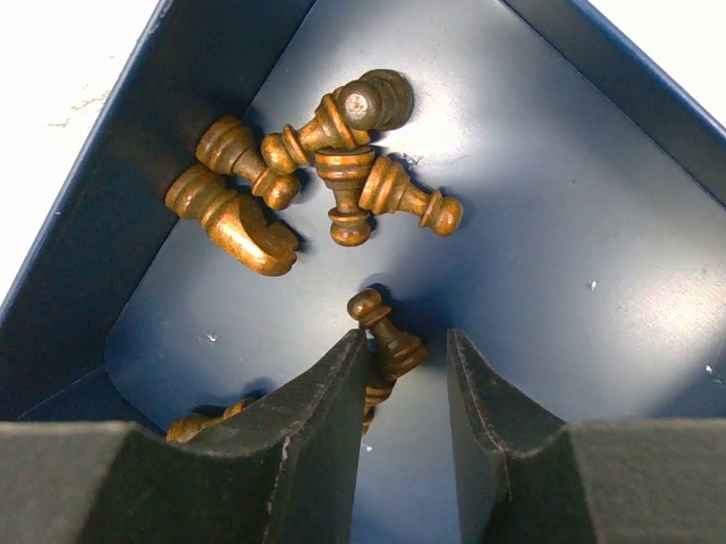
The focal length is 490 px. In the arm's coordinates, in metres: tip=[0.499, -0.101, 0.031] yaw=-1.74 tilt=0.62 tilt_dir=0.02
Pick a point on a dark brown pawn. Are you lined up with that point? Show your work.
Dark brown pawn: at (403, 354)
Where the gripper would land if it went straight down: (406, 339)
Error right in the image ≈ 0.000 m
Error up in the image ≈ -0.003 m
Image right, in the arm's axes = (cos(yaw), sin(yaw)) = (cos(-1.74), sin(-1.74)) = (-0.168, -0.986)
Image up, in the arm's axes = (-sin(yaw), cos(yaw)) = (0.986, -0.168)
Move = error right * image right + error up * image up = 0.000 * (-0.168, -0.986) + (-0.003) * (0.986, -0.168) = (-0.003, 0.001) m
New position = tip + move = (0.499, -0.101) + (-0.003, 0.001) = (0.496, -0.100) m
Distance to move = sqrt((-0.003)^2 + 0.001^2) = 0.003 m
Lined up (within 0.02 m)? 0.003 < 0.02, so yes
